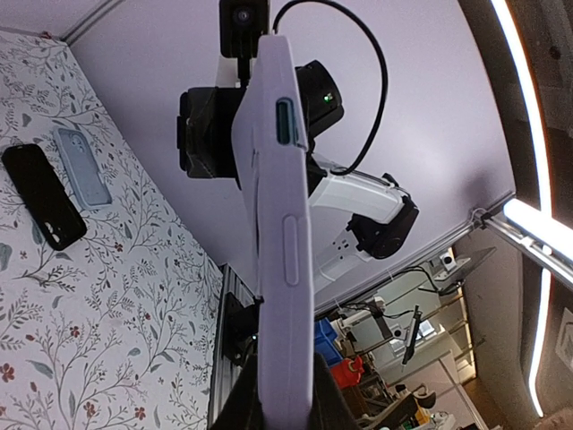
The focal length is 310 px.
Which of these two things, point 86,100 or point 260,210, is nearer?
point 260,210

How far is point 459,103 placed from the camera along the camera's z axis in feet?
2.355

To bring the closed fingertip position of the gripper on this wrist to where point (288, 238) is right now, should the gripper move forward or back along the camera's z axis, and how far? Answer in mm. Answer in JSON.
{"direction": "back", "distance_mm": 18}

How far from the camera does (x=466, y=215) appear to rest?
2.779 ft

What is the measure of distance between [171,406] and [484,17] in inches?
107.34

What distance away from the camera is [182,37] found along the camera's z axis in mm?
597

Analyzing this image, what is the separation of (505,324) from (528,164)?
88.24 inches

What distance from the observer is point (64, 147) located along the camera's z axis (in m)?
0.390

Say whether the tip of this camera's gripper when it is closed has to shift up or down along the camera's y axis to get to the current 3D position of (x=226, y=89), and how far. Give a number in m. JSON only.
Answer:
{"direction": "up", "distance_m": 0.140}

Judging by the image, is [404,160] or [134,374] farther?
[404,160]

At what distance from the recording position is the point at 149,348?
370 millimetres

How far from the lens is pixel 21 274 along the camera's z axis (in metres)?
0.233

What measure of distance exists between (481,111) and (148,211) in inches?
35.78

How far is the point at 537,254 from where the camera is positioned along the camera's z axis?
564 millimetres

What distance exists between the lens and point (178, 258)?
0.594 meters

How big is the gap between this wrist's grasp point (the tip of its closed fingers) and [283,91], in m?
0.090

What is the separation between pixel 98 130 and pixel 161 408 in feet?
1.677

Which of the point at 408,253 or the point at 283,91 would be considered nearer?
the point at 283,91

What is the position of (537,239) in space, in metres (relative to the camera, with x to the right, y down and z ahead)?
(0.612, 0.069, 0.561)

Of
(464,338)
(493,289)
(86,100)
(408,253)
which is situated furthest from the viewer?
(464,338)

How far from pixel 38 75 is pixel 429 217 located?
3.301ft

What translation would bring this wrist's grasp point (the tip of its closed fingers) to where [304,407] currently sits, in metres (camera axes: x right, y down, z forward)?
(0.005, -0.005, -0.032)

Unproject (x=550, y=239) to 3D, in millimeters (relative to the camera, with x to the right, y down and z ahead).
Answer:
(615, 66, 519)

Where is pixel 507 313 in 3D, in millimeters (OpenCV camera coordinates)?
(2807, 1295, 2989)

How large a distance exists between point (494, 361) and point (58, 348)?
199.04 inches

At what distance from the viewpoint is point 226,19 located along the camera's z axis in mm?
180

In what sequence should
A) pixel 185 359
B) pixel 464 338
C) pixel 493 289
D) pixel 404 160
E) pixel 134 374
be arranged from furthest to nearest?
pixel 464 338 > pixel 493 289 > pixel 404 160 > pixel 185 359 > pixel 134 374
